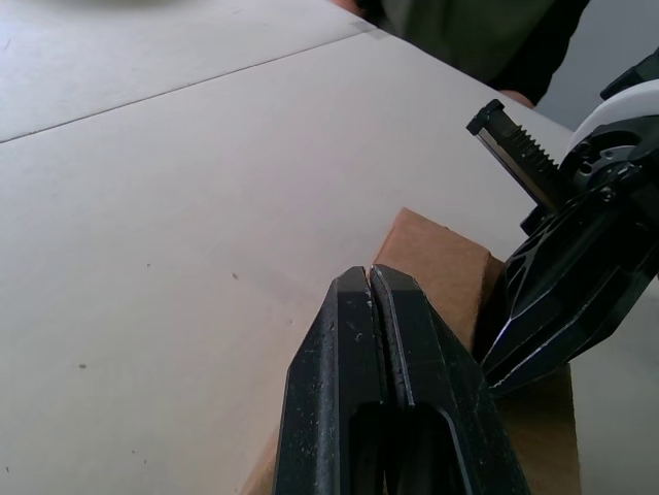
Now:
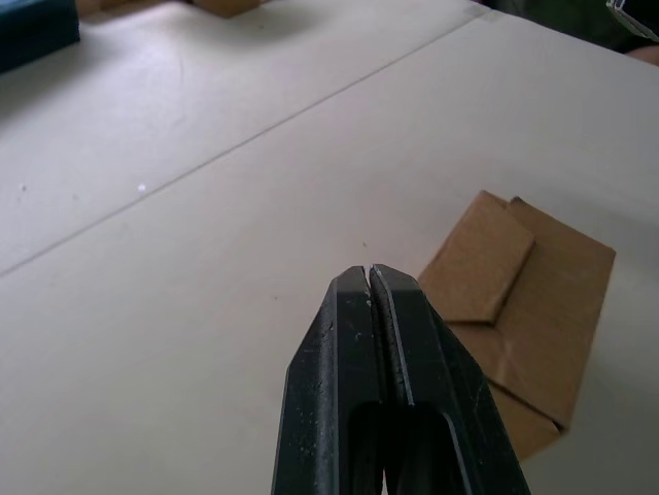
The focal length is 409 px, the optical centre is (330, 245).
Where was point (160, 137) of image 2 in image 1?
out of view
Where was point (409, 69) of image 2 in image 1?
[294, 68]
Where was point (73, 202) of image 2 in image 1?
out of view
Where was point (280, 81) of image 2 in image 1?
[126, 54]
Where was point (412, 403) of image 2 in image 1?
on the gripper
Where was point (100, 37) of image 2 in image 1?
out of view
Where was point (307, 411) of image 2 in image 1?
on the gripper
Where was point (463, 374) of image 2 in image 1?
on the gripper
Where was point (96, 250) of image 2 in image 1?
out of view
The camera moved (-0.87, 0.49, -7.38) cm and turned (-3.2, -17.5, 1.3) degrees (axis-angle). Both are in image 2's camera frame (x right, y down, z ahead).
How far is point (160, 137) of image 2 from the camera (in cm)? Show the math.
Match in image 1: out of view, so can't triangulate
Estimated depth ≈ 31.3 cm
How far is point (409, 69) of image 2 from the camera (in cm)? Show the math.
Match in image 1: (294, 68)
Lens distortion: small
With the camera's turn undone = (294, 68) rotated by (3.2, 17.5, -1.3) degrees = (417, 36)
Disparity in y = 36 - 69 = -33 px
Pixels from centre = 36 - 245 = -209 px
Depth = (focal length · move down - pixels from centre · move ahead) / disparity = (409 · 0.49 - (-209) · (-7.38)) / (-33) = (200.41 - 1542.42) / (-33) = -1342.01 / (-33) = 40.7 cm
